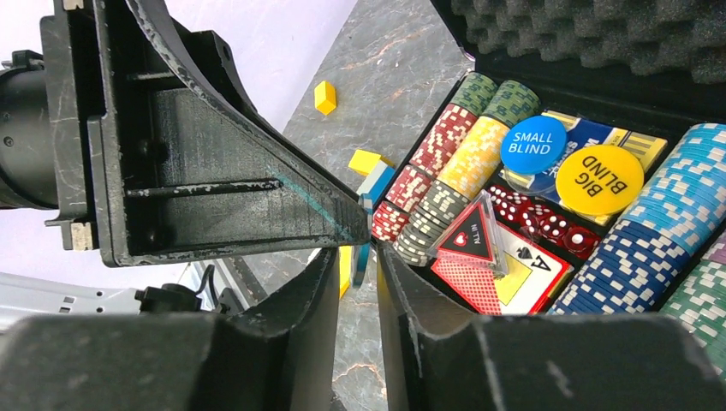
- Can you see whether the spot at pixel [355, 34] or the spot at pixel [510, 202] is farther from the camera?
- The spot at pixel [355, 34]
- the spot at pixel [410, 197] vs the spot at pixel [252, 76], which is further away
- The spot at pixel [252, 76]
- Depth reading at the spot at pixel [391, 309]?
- 8.2cm
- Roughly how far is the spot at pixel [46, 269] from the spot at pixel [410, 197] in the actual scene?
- 67.2cm
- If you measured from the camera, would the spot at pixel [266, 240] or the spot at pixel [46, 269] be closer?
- The spot at pixel [266, 240]
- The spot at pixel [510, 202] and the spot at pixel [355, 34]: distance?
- 49.0cm
